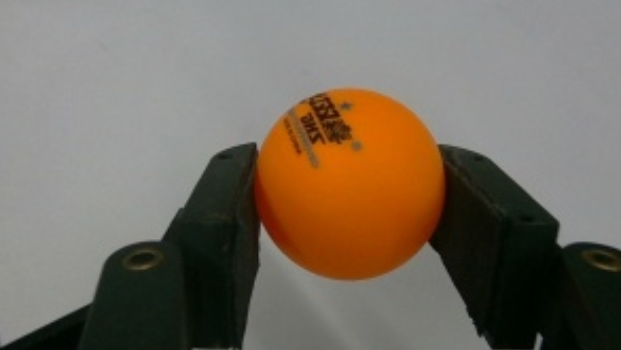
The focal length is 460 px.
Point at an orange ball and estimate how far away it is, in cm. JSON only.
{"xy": [348, 181], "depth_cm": 7.0}
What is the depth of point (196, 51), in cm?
20.9
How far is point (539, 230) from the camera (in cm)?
6.3
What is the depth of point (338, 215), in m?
0.07
